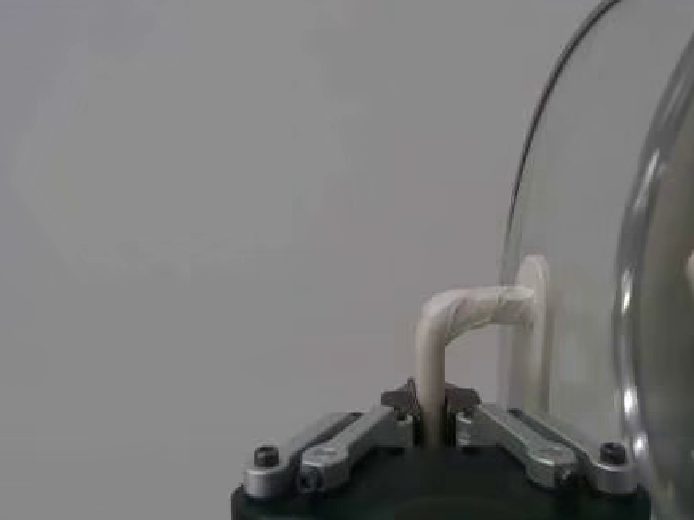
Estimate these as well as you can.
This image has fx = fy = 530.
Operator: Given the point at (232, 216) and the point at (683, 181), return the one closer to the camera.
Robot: The point at (683, 181)
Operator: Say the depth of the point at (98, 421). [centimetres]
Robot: 51.2 cm
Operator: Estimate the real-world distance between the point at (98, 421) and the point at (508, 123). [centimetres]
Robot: 50.4 cm
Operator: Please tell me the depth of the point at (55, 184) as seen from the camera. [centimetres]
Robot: 55.2 cm
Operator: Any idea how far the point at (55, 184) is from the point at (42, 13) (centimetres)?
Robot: 17.5 cm
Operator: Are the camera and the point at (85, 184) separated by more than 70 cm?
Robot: Nope
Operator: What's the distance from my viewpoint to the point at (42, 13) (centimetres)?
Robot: 56.7 cm
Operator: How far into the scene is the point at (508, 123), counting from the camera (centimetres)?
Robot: 54.9 cm
